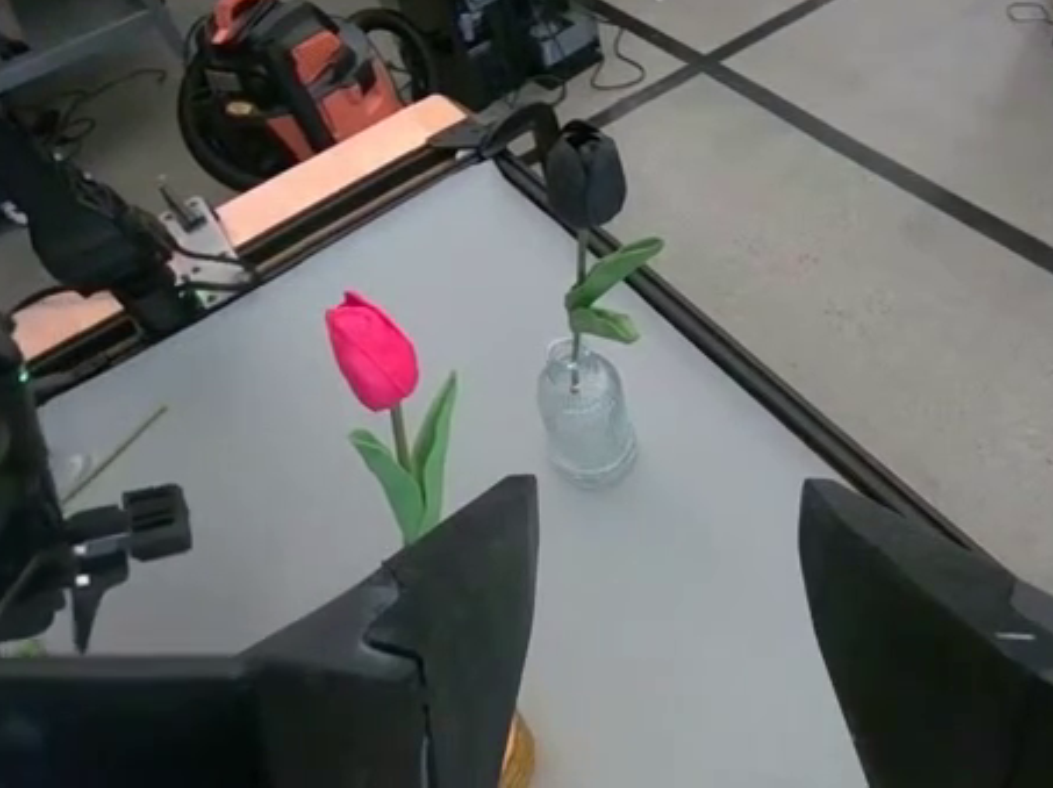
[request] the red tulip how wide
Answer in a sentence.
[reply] The breadth of the red tulip is about 2.6 centimeters.
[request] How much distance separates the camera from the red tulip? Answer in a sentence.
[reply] The distance between the camera and the red tulip comes out to 27.8 centimeters.
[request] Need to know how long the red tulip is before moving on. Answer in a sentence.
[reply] In real life, the red tulip is about 4.4 centimeters long.
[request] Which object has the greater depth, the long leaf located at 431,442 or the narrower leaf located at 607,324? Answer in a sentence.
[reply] Of the long leaf located at 431,442 and the narrower leaf located at 607,324, the one farther from the camera is the narrower leaf.
